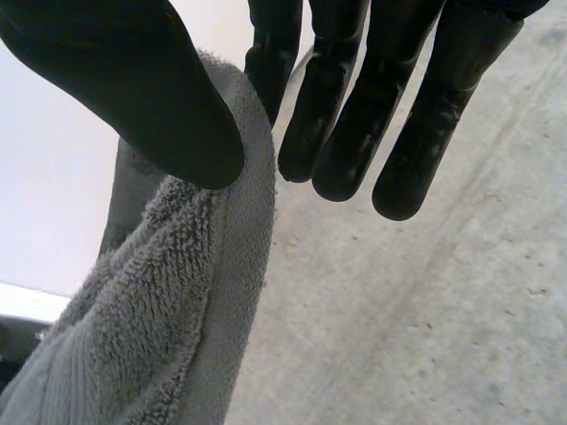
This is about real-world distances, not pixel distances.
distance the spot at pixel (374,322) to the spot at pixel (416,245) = 16.6 centimetres.
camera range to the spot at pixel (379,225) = 77.1 centimetres.
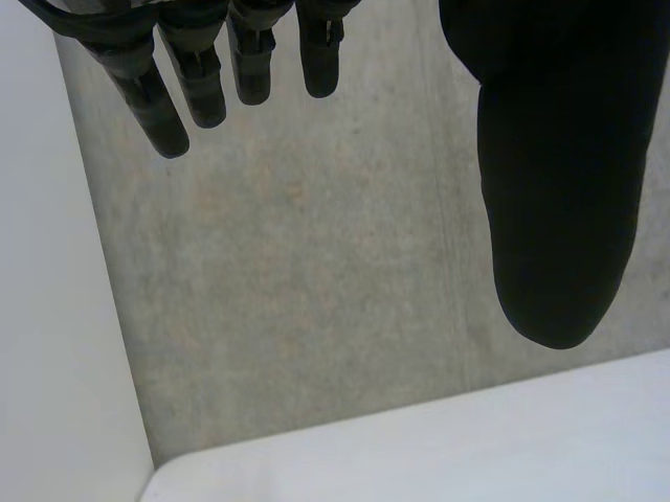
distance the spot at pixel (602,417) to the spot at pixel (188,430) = 66.9 centimetres.
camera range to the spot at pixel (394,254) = 71.0 centimetres.
